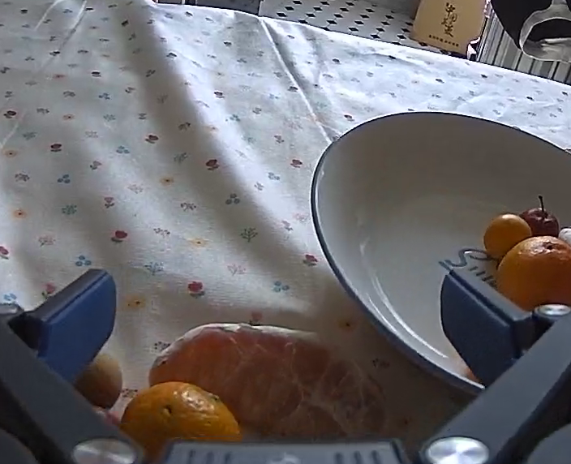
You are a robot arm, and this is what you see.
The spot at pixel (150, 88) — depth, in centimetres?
About 37.7 centimetres.
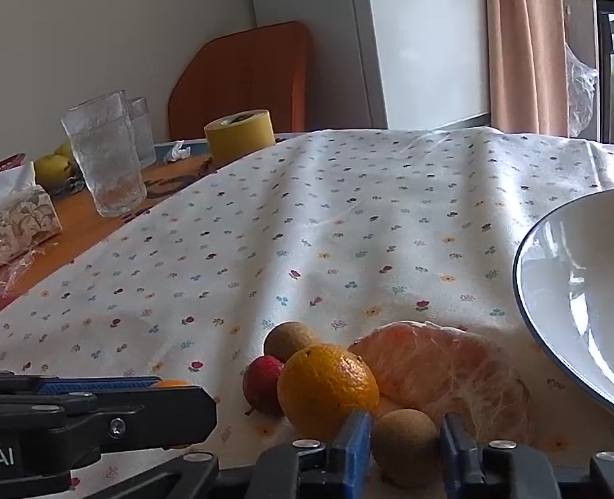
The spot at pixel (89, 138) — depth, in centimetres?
About 48.6 centimetres.
